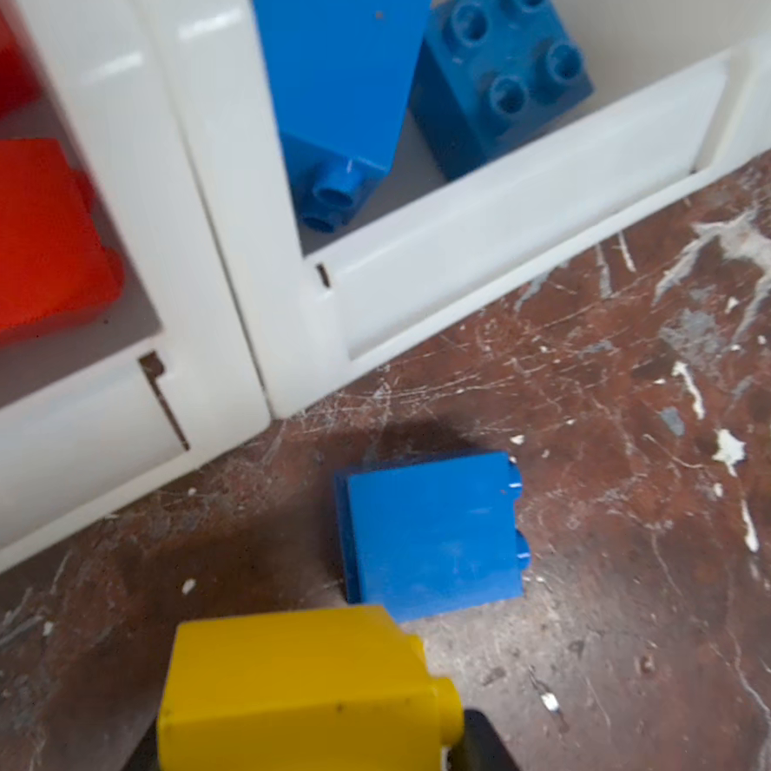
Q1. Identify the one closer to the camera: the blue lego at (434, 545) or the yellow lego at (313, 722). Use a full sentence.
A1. Checking the blue lego at (434, 545) against the yellow lego at (313, 722), the one with less depth is the yellow lego.

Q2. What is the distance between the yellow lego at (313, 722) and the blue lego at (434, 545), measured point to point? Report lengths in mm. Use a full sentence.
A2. Measured point to point, the yellow lego at (313, 722) and the blue lego at (434, 545) are 59 millimetres apart.

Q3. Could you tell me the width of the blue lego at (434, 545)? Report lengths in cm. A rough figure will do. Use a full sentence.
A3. A gripper closing on the blue lego at (434, 545) needs an opening of about 4 centimetres.

